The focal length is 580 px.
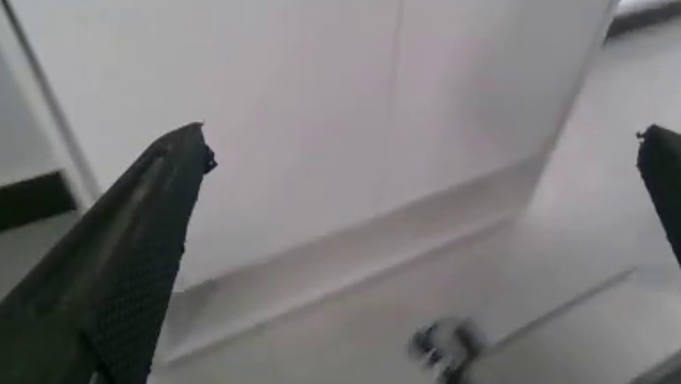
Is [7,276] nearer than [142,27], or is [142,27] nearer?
[142,27]

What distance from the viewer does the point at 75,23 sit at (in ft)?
0.90

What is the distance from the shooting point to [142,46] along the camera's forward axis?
300 mm

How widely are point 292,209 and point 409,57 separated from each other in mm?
157

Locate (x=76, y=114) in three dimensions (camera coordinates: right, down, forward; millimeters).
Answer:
(-138, -41, 313)

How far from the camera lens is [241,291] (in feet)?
2.11

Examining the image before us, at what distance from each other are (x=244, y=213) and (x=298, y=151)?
0.07 m

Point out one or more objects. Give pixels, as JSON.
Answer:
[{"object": "cable", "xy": [453, 368]}]

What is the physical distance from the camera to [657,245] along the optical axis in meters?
0.69

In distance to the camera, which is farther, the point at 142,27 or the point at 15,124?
the point at 15,124

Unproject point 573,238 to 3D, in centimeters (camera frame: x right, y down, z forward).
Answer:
(28.6, 5.6, 69.2)

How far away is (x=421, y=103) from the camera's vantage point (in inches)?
17.85

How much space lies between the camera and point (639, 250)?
68.2 cm

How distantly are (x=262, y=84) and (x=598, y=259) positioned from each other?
1.646ft

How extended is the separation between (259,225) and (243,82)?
0.15 meters

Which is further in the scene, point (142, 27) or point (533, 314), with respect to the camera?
point (533, 314)

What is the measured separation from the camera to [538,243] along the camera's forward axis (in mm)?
690

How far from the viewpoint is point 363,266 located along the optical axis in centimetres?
66.1
